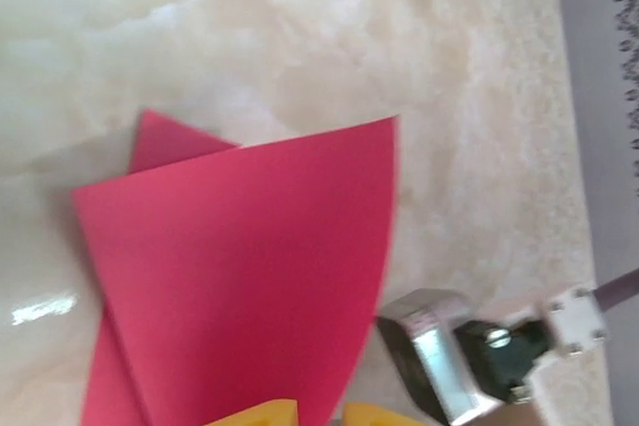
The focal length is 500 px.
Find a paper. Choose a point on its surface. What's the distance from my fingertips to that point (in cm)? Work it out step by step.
Where the fingertips would meet: pixel (321, 424), depth ≈ 9.4 cm
Paper: pixel (239, 257), depth ≈ 14.1 cm
Forward = object depth - fingertip depth = 14.1 - 9.4 = 4.7 cm
Right of the fingertips ≈ -2.3 cm
Down from the fingertips ≈ -3.0 cm
Distance = sqrt(forward^2 + right^2 + down^2) = sqrt(4.7^2 + (-2.3)^2 + (-3.0)^2) = 6.0 cm
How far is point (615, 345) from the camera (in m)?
0.645
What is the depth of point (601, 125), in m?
0.622
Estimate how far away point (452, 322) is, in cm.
14.5
